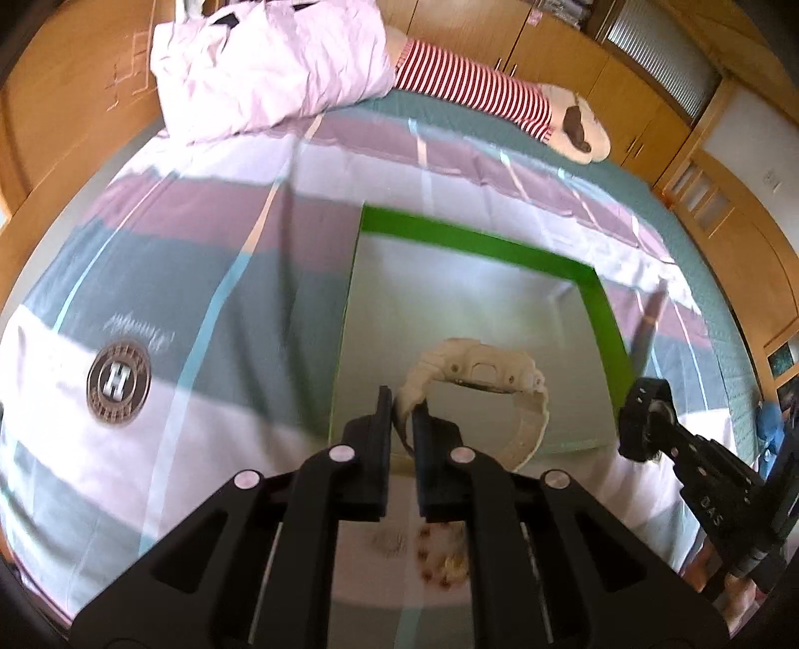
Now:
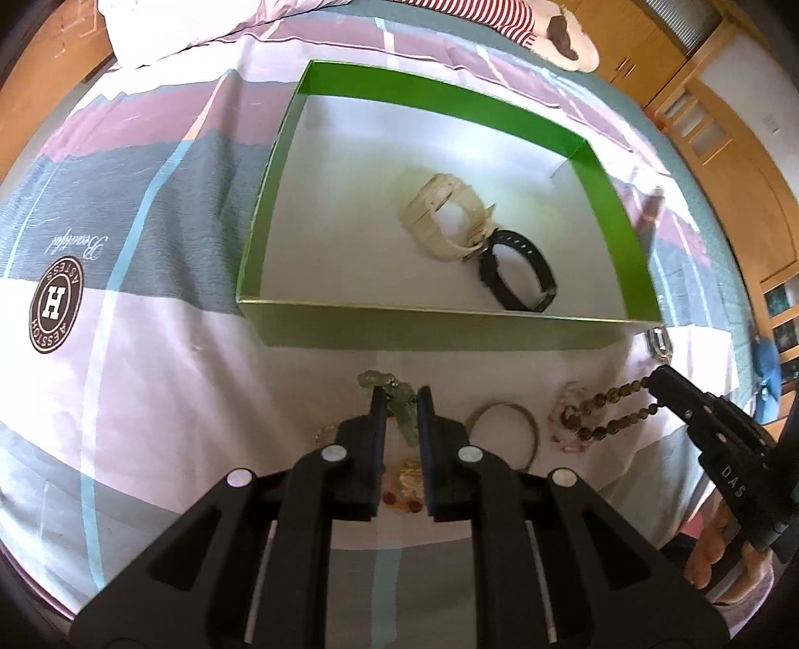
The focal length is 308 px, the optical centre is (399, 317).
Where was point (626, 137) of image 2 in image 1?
[634, 231]
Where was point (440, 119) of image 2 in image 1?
[468, 254]
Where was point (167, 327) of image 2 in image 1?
[241, 432]
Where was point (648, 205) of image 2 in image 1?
[650, 304]
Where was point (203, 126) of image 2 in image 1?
[261, 239]
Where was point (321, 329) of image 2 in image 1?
hidden
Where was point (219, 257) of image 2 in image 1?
[287, 379]
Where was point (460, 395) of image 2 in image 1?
hidden
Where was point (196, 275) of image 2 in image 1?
[266, 391]
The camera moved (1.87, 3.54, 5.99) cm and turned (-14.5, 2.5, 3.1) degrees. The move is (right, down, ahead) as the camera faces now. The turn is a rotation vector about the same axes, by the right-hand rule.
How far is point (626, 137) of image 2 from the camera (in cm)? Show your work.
Same point in image 1: (634, 231)
Lens distortion: too large to triangulate
Depth ≈ 50.5 cm
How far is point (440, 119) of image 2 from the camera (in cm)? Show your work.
Same point in image 1: (468, 254)
Lens distortion: too large to triangulate
Depth ≈ 23.3 cm
